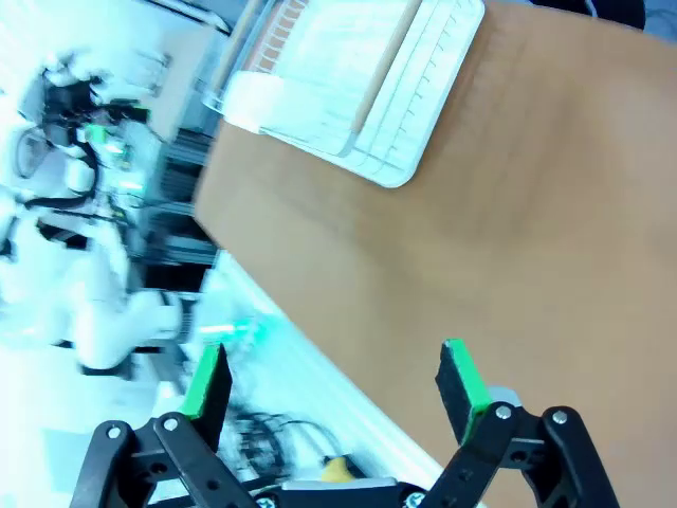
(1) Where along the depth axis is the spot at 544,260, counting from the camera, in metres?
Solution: 0.369 m
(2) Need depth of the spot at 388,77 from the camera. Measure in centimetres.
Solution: 54.3 cm
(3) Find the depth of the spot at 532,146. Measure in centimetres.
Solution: 38.5 cm
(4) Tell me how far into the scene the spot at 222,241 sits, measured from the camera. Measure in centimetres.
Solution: 85.7 cm
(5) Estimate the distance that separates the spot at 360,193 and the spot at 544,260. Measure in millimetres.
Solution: 290 mm
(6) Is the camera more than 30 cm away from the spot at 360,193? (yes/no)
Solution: Yes
